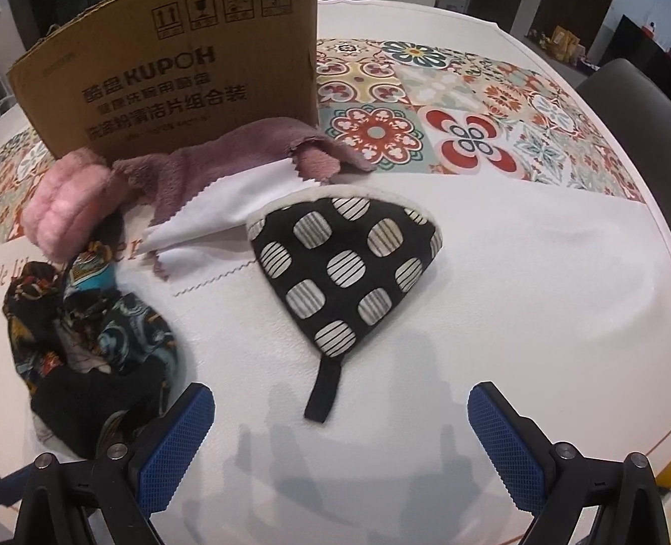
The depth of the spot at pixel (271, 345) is 16.4 cm.
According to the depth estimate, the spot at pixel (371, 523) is 12.2 cm from the camera.
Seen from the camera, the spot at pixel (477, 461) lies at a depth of 13.7 cm.
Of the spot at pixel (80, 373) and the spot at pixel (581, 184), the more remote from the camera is the spot at pixel (581, 184).
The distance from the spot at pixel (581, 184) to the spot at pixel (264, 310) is 33.3 cm.
